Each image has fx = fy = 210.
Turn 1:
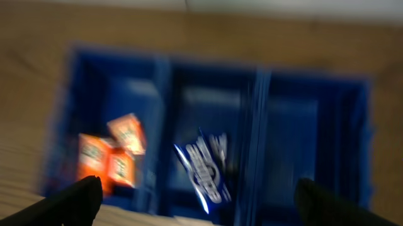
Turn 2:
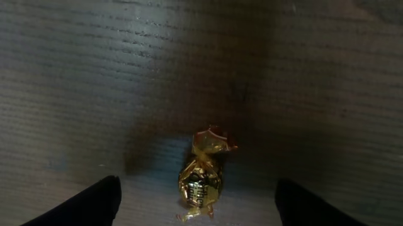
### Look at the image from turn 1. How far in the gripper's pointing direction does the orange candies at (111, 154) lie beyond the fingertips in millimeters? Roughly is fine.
112 mm

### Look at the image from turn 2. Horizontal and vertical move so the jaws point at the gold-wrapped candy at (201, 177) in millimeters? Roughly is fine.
Right: 0 mm and up: 6 mm

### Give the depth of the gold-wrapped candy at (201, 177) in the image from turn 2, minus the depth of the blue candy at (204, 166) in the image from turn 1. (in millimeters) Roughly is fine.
-125 mm

